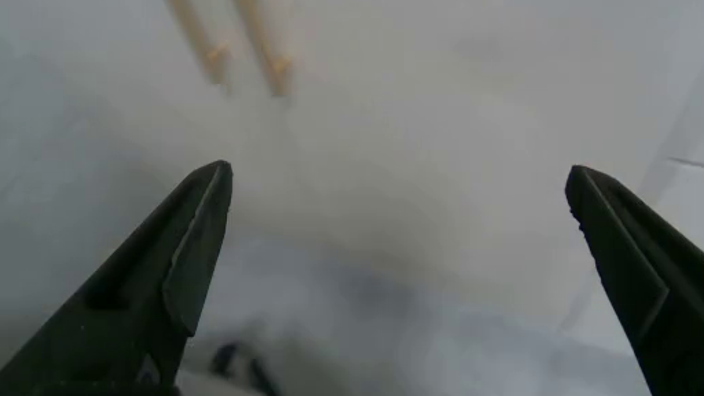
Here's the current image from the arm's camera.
### Please tell me the depth of pixel (255, 259) as seen from the camera. (Unit: centimetres)
102.5 centimeters

### What's the distance to pixel (40, 180) from the camera position in centimetres?
79.3 centimeters

### How far apart are pixel (420, 8) and pixel (403, 88) in real space, point to point in centimetres?
9.9 centimeters

### Along the viewing direction, how far away is pixel (366, 43) in centimetres?
42.7 centimeters

### Distance of pixel (420, 8) from the lens in centimetres?
37.2 centimeters

### What distance is pixel (403, 88) from the camera at in centimetres?
45.9 centimeters

### Please report the distance between the lens and pixel (587, 58). (Unit: centimetres)
34.5 centimeters

### How much distance separates the camera from pixel (407, 72) in centimetres?
43.9 centimeters

